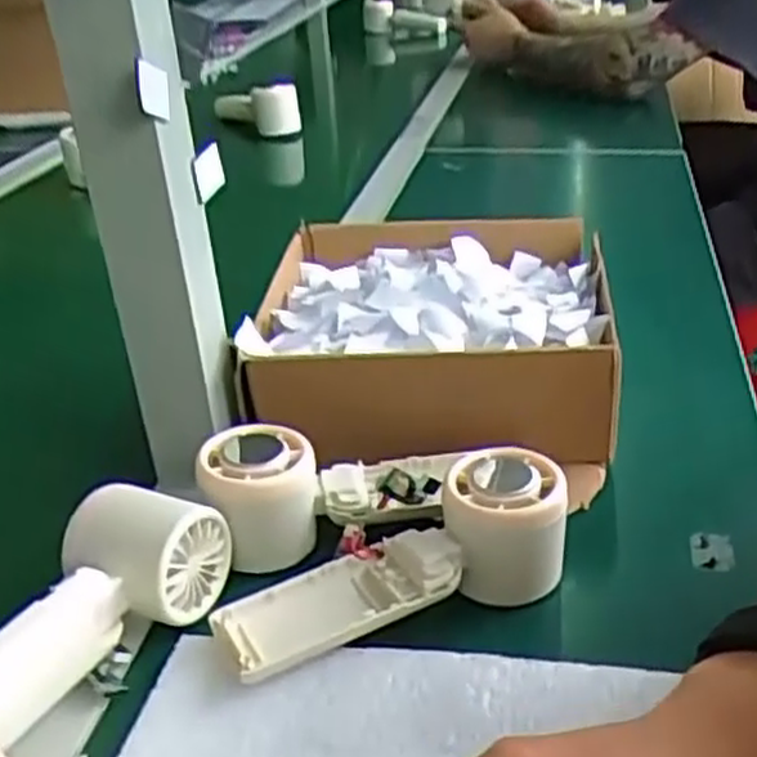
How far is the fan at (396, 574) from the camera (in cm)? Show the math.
Opposite edges: (211, 615), (567, 513)
True span ≈ 16.7 cm
Span in pixels = √((567 - 211)² + (615 - 513)²) = 370 px
Focal length ≈ 940 px
Depth = focal length × true span / span in pixels = 940 × 16.7 / 370 = 42.4 cm
